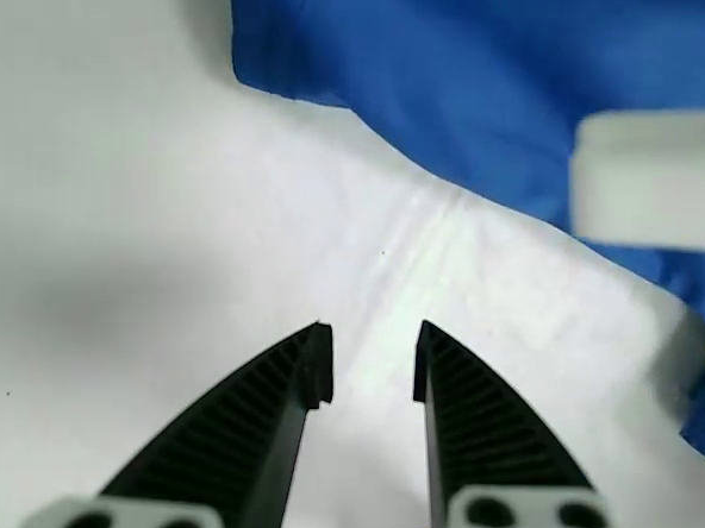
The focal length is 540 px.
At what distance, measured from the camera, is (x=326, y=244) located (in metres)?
0.189

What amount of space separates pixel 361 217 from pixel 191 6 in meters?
0.083

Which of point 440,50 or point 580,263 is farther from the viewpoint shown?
point 580,263

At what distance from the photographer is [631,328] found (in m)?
0.200

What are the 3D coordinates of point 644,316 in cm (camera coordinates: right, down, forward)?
(10.8, 2.0, 19.8)

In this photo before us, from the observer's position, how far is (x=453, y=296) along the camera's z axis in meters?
0.196

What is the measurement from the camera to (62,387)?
0.212m

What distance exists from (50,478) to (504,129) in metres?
0.228

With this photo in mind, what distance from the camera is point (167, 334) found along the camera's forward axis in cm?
20.3

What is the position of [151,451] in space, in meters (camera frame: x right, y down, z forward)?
(-0.033, 0.031, 0.089)

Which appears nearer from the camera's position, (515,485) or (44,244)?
(515,485)

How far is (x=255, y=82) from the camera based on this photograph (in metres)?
0.163

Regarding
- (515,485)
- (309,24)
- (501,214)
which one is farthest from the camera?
(501,214)

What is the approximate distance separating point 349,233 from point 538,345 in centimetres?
8.4

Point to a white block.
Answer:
(656, 176)

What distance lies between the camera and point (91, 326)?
0.202 metres

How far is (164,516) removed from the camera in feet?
0.241

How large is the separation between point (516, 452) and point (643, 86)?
124 millimetres
